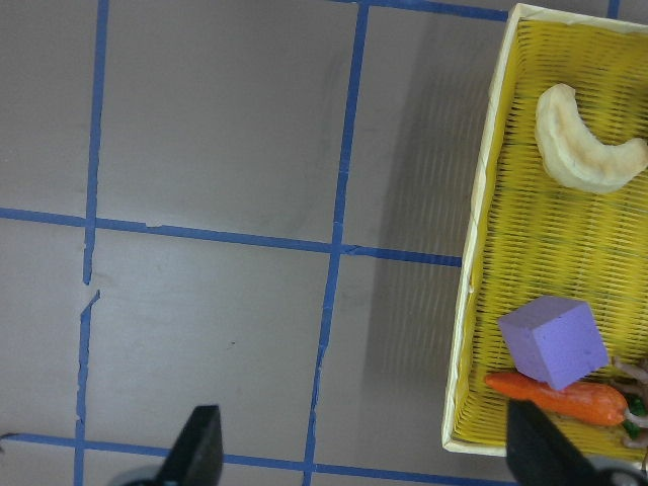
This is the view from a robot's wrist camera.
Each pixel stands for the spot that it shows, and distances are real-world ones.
distance between pixel (102, 434) and pixel (392, 137): 43 centimeters.
range to pixel (454, 374): 41 centimeters.
direct distance pixel (6, 238)–pixel (454, 374): 45 centimeters.
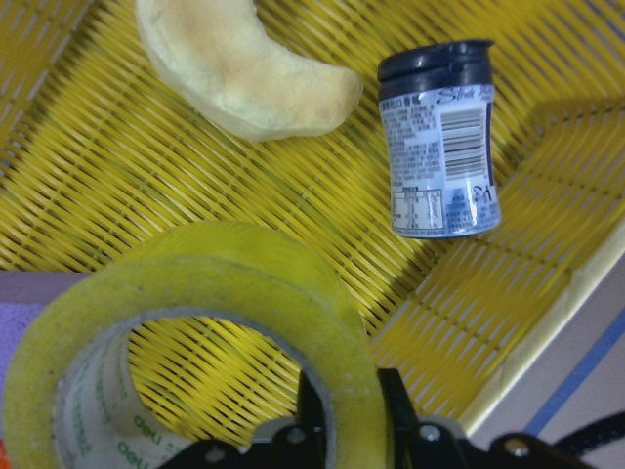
distance between pixel (581, 157) and pixel (495, 68): 6 centimeters.
range to pixel (45, 232): 24 centimeters.
direct distance pixel (269, 42)–pixel (189, 320): 15 centimeters.
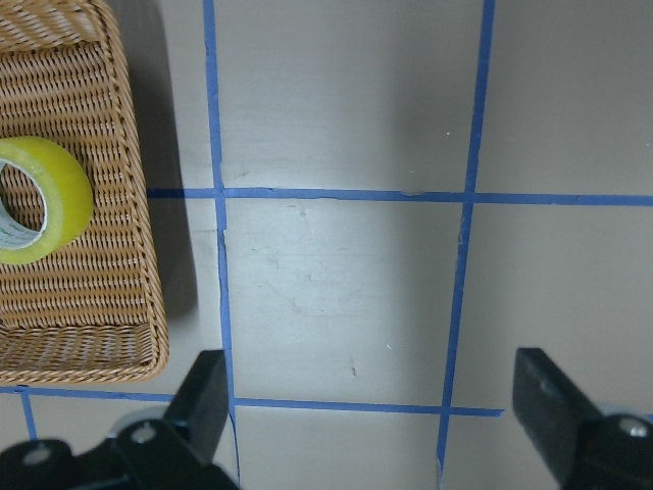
distance between pixel (549, 108) and pixel (240, 221): 30 centimeters.
range to pixel (451, 294): 48 centimeters.
direct distance pixel (310, 452)–pixel (221, 170): 34 centimeters.
